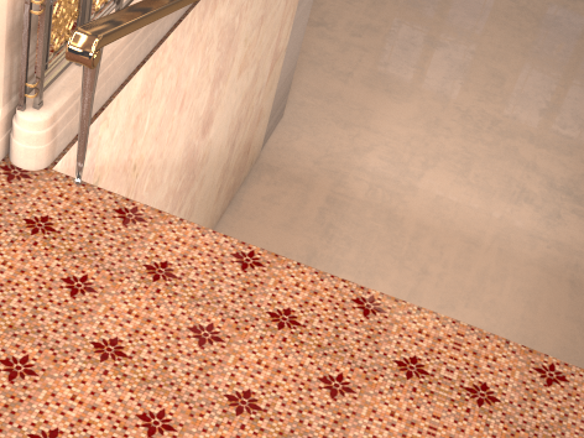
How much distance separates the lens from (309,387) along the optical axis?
4296 mm

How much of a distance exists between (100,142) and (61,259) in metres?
1.20

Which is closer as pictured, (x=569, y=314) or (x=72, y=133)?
(x=72, y=133)

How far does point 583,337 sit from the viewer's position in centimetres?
980

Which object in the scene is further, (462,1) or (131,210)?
(462,1)

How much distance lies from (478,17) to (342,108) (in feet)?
10.8

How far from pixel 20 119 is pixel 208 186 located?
13.2ft

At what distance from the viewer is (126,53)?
565 cm

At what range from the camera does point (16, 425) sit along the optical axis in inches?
150

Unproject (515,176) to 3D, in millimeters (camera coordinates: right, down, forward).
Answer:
(2297, -418, 11627)

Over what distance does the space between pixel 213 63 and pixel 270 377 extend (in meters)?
3.64

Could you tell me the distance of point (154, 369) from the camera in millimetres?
4180

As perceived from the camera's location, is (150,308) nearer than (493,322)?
Yes

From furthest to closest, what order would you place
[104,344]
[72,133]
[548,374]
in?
[72,133] > [548,374] > [104,344]

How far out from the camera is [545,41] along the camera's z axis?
14237 mm

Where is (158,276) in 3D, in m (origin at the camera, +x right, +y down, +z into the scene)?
(-0.56, 0.24, 4.61)

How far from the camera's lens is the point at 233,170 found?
9.70 meters

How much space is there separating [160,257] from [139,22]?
3.41 feet

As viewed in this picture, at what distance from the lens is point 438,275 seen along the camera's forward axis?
10024 millimetres

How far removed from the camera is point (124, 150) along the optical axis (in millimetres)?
6094

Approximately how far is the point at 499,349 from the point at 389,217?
5.85m

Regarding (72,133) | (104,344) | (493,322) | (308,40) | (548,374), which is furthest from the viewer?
(308,40)

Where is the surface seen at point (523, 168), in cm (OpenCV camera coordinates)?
(241, -50, 1178)
